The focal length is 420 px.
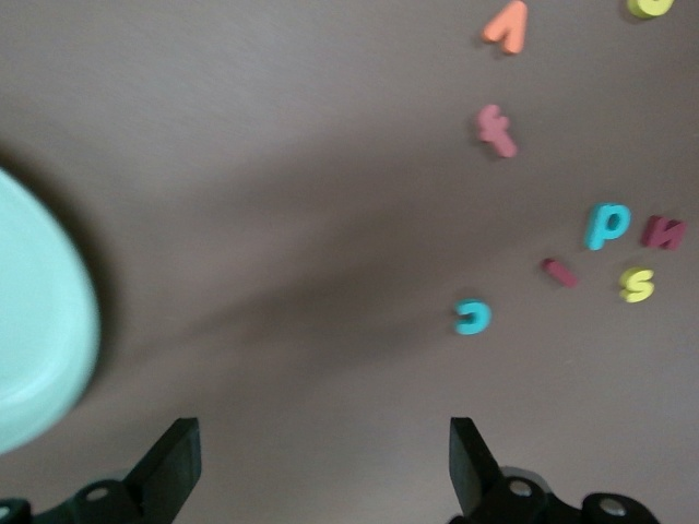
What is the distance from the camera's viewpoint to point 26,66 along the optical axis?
20.7cm

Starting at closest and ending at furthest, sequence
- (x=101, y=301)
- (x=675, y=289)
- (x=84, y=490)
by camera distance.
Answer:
(x=84, y=490) < (x=101, y=301) < (x=675, y=289)

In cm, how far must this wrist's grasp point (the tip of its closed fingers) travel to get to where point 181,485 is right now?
5.4

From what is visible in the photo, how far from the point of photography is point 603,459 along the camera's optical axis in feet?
1.18

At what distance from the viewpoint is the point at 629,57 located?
0.26m

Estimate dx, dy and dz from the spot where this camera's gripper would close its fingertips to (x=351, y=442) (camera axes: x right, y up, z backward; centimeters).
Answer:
(0.9, -6.7, -14.7)

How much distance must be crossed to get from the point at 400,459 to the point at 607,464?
0.19 m

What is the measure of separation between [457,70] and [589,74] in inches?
3.34

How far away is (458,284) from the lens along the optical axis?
0.28m

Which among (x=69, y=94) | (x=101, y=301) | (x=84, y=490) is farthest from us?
(x=101, y=301)

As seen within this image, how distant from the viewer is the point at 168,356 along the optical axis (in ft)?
0.87

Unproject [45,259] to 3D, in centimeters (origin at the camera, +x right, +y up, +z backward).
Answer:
(-16.7, 0.4, -22.8)

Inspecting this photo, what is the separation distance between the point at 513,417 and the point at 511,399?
0.060 ft

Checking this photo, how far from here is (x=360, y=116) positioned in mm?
240

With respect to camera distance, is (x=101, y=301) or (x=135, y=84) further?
(x=101, y=301)

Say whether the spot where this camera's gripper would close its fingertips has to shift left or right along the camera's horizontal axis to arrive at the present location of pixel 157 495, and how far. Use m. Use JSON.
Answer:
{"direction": "left", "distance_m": 0.044}

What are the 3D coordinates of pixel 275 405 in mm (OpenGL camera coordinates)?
(-53, -95, -290)

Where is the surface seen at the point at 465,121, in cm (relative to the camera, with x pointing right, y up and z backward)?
(6.7, 8.6, -25.1)

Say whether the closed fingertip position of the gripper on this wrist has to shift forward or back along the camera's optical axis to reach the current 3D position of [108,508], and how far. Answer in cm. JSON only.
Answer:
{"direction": "back", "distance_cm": 6.7}

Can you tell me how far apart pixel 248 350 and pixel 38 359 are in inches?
4.72

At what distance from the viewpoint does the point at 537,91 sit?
252mm

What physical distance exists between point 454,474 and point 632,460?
1.060 ft

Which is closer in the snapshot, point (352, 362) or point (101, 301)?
point (101, 301)

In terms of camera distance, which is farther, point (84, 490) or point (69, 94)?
point (69, 94)

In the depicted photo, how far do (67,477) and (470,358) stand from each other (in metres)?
0.29

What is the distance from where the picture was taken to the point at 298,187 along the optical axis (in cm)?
24.7

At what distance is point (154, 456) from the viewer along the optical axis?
0.397ft
